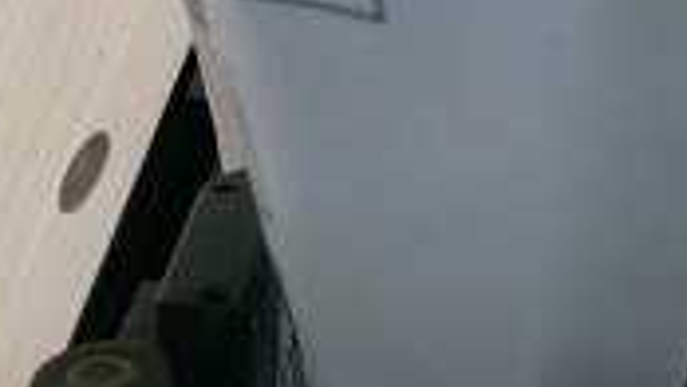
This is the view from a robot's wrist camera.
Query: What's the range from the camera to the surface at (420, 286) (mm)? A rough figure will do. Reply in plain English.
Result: Seen from the camera, the surface at (420, 286) lies at a depth of 69 mm.
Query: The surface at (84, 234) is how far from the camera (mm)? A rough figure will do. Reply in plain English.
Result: The z-distance from the camera to the surface at (84, 234) is 515 mm.
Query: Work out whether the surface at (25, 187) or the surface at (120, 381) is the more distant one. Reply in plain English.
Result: Seen from the camera, of the surface at (25, 187) and the surface at (120, 381) the further one is the surface at (25, 187).
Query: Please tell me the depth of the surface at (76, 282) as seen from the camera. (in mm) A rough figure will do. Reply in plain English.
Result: Along the camera's viewing axis, the surface at (76, 282) is 536 mm out.
